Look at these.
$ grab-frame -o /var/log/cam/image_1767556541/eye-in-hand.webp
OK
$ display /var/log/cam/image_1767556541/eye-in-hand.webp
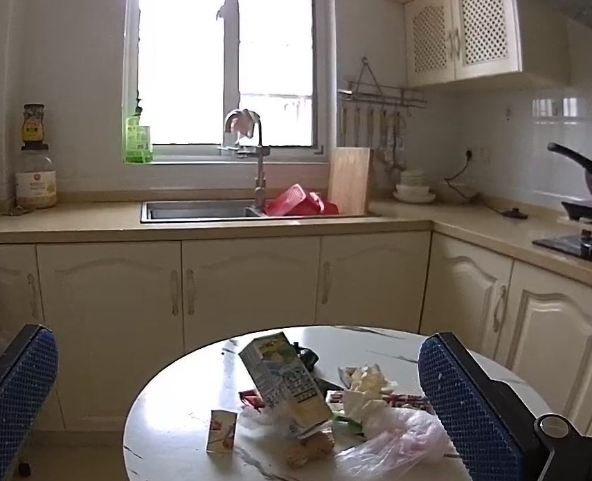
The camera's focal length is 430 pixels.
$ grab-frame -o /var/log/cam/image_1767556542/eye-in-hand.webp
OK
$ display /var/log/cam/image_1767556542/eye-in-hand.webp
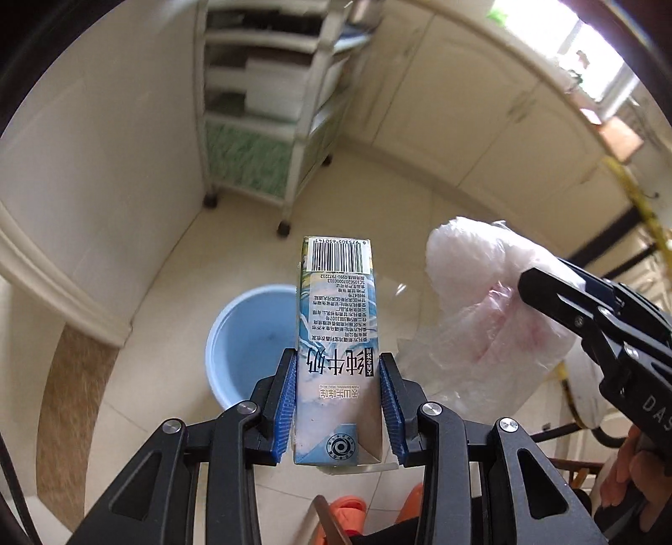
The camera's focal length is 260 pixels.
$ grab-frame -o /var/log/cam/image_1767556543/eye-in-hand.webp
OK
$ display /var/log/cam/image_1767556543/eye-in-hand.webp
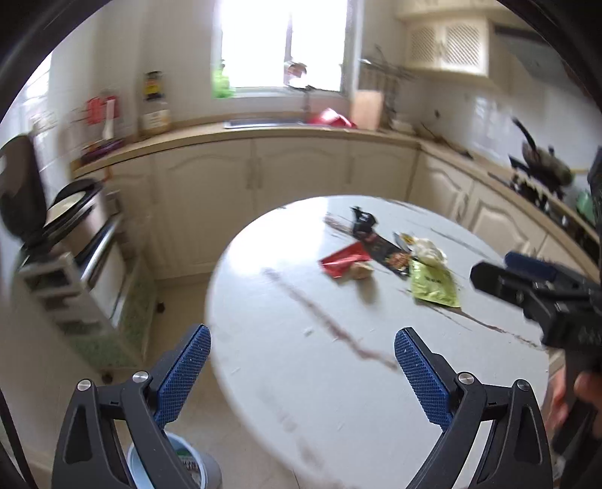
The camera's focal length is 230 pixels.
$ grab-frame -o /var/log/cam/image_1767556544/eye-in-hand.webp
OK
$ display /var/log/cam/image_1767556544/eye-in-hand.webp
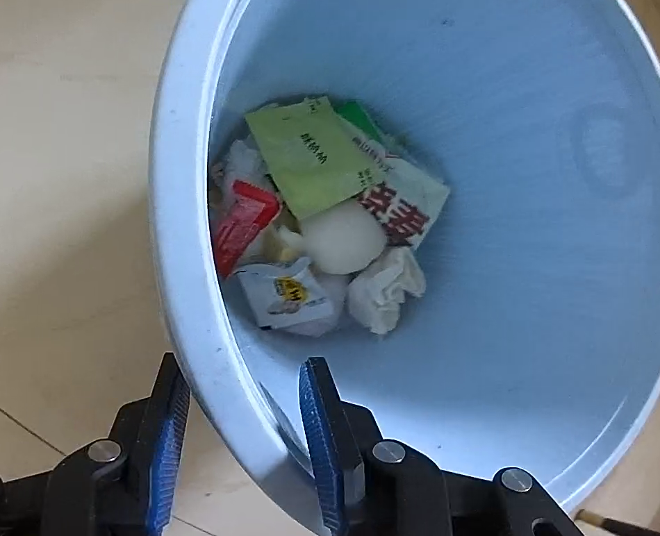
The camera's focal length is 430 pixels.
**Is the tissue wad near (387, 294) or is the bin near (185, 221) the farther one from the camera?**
tissue wad

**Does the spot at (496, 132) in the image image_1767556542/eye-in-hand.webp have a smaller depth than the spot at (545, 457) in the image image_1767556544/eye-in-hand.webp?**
No

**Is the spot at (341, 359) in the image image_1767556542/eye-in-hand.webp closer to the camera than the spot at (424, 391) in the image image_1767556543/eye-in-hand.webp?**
No

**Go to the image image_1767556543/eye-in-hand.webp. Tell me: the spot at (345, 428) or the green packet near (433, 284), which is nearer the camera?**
spot at (345, 428)

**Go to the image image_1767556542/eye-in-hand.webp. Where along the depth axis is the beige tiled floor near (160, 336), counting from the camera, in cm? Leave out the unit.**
66.9

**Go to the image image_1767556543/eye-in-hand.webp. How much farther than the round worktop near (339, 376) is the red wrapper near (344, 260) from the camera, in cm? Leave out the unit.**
15.0

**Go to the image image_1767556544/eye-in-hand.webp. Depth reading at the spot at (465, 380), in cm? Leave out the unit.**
22.4

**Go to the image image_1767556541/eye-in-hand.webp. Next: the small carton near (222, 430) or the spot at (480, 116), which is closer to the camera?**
small carton near (222, 430)

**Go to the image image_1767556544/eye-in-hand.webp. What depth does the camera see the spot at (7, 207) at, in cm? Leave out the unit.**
32.2

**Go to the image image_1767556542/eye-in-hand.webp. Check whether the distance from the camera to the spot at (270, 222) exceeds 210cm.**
No

